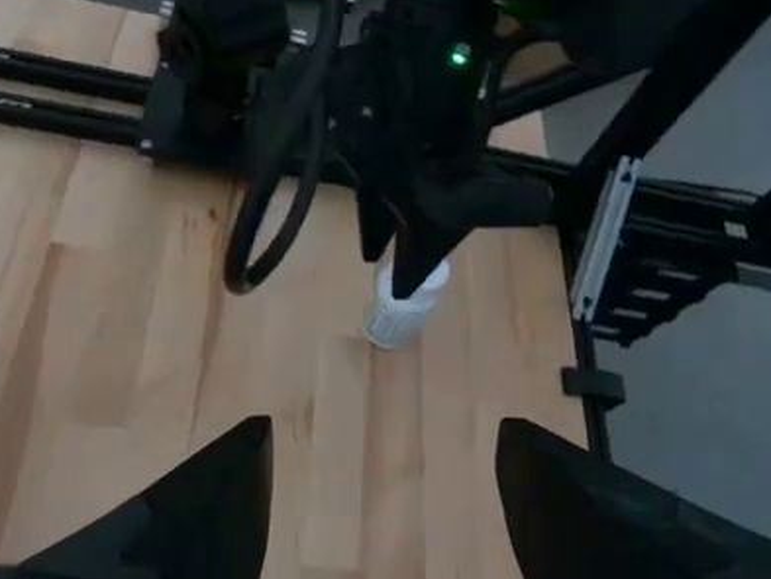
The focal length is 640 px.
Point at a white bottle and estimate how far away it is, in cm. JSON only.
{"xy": [399, 316], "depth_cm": 50.6}
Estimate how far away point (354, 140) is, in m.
0.33
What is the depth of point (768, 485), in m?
1.63
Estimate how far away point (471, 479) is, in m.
0.51
